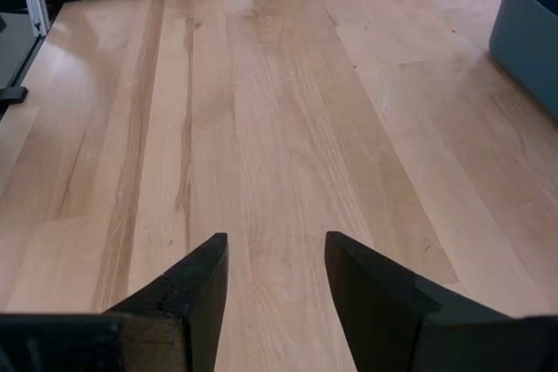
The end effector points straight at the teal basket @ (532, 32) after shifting 24 cm to the right and 8 cm up.
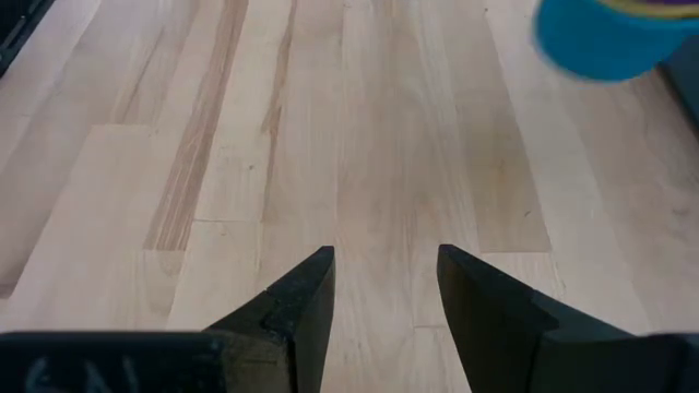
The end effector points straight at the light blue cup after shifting 13 cm to the right and 7 cm up.
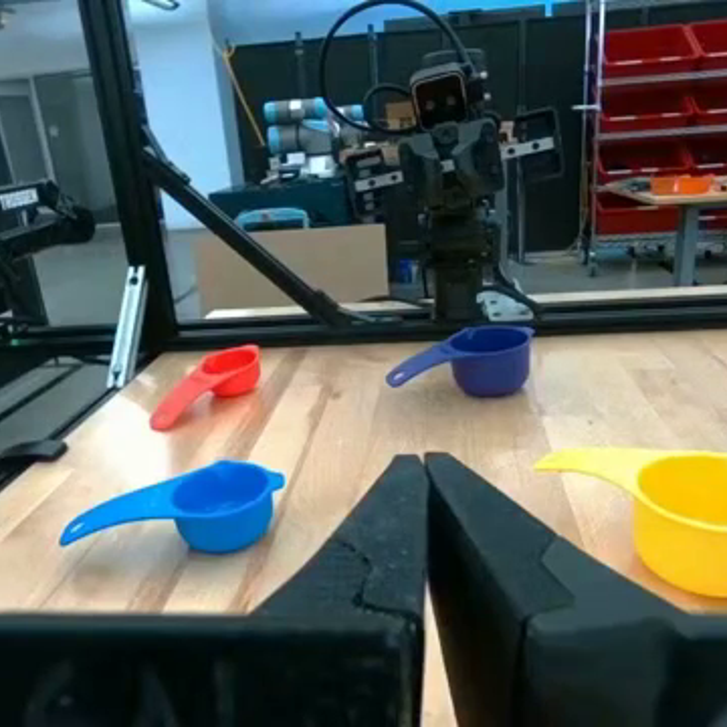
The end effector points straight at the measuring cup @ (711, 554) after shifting 16 cm to the right and 14 cm down.
